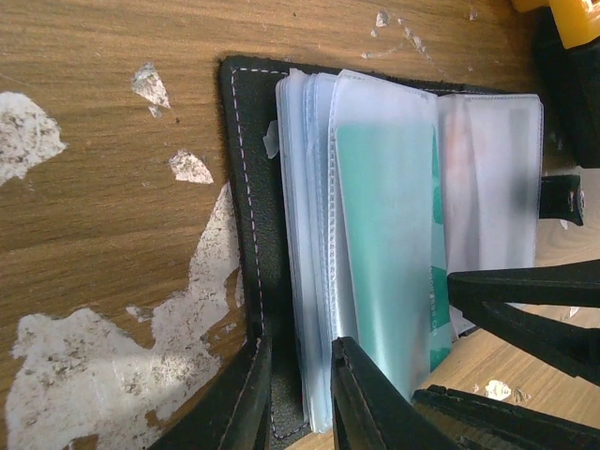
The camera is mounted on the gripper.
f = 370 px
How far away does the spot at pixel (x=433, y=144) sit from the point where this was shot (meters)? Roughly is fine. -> 0.12 meters.
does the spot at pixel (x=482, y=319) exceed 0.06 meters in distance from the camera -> Yes.
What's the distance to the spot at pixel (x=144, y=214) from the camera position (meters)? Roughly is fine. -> 0.08 meters.
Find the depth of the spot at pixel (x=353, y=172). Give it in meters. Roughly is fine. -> 0.10 meters.
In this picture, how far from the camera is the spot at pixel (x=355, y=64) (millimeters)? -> 115 millimeters.
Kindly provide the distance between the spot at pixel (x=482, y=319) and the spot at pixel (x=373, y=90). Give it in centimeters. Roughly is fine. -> 10 centimeters.
